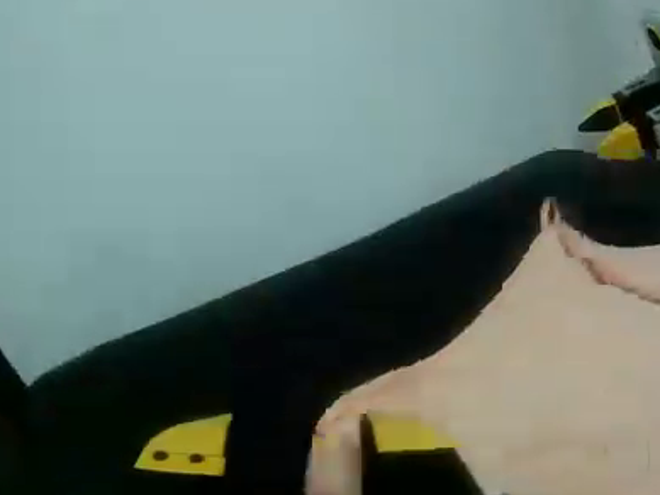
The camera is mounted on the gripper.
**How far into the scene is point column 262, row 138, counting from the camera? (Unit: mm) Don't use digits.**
five hundred two millimetres

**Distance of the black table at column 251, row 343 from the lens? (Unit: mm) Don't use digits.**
three hundred eighty-five millimetres

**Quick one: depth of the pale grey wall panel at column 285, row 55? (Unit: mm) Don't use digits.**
four hundred eighty millimetres

